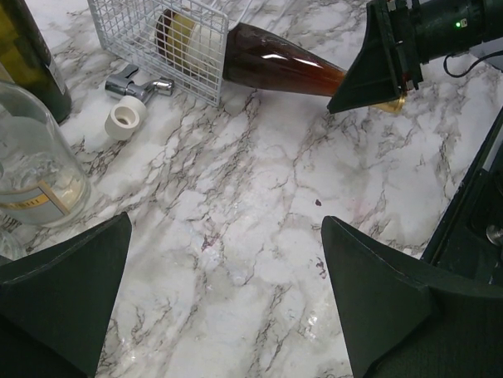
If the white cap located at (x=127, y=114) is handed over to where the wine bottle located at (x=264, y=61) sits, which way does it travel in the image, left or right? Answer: right
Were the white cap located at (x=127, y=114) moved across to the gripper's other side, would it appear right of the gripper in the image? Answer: yes
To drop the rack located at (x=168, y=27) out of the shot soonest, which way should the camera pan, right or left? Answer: right
